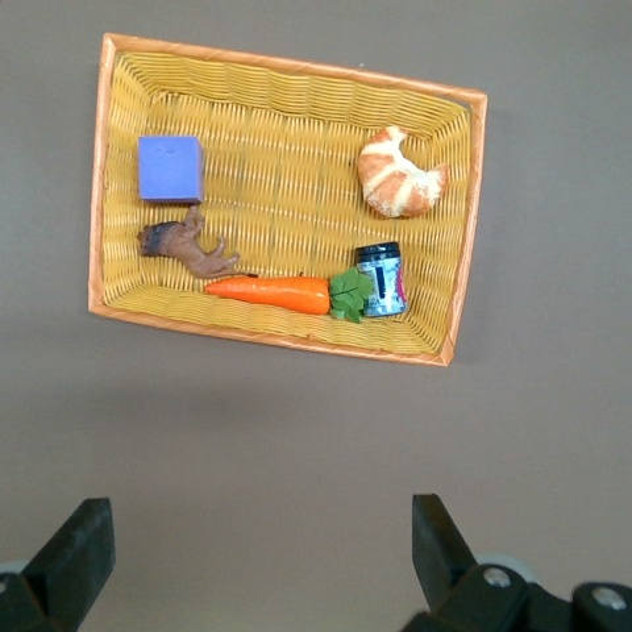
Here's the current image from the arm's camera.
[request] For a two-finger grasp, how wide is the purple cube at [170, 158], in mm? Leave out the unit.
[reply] 64
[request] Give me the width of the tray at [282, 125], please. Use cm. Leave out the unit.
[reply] 39.4
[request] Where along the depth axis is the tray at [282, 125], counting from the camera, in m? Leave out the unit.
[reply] 0.575
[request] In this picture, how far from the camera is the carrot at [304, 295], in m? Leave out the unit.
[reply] 0.565
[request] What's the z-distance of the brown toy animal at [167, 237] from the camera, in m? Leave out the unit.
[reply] 0.558
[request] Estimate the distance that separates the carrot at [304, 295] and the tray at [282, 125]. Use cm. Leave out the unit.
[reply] 19.5
